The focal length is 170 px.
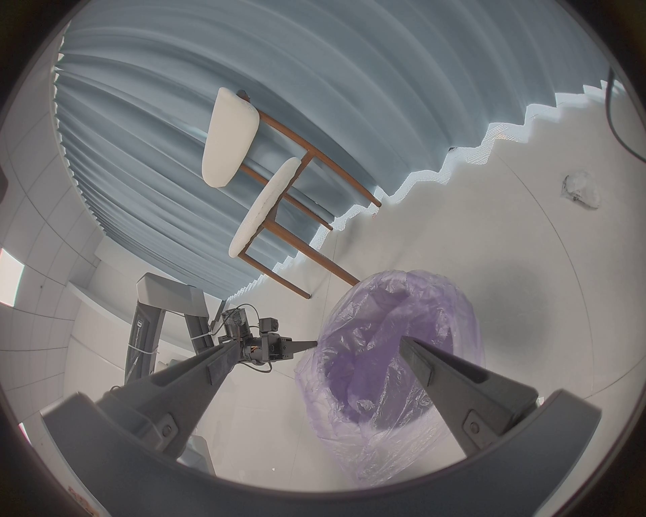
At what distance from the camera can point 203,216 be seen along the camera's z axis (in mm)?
1046

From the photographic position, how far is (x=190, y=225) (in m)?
1.156

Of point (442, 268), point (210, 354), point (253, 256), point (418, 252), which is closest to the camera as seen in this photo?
point (210, 354)

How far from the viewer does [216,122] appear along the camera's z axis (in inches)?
20.16

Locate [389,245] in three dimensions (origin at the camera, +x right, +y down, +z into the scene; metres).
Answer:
(0.249, -0.047, 0.618)

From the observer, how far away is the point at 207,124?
0.570 m

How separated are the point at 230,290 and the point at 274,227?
2.185 meters

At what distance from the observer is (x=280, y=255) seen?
4.333 ft

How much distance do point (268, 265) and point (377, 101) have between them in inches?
52.70

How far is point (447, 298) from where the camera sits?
172 millimetres

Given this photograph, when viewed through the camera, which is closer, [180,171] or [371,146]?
[371,146]

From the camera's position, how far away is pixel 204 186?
85.4 cm

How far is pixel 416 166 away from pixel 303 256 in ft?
2.797

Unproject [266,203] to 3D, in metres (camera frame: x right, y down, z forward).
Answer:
(-0.132, -0.131, 0.393)

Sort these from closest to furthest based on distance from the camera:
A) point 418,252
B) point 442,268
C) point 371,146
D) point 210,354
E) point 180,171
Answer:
point 210,354, point 442,268, point 418,252, point 371,146, point 180,171

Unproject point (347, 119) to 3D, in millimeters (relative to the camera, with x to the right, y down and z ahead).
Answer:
(88, -487, 509)

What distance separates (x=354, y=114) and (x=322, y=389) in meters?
0.779

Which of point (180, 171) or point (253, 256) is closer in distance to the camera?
point (180, 171)

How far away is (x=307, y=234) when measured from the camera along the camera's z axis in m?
1.095

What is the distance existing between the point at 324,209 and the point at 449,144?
671mm

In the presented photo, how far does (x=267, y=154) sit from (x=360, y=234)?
1.877 feet

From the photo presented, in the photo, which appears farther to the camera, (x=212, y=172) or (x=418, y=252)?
(x=212, y=172)

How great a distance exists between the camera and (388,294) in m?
0.245
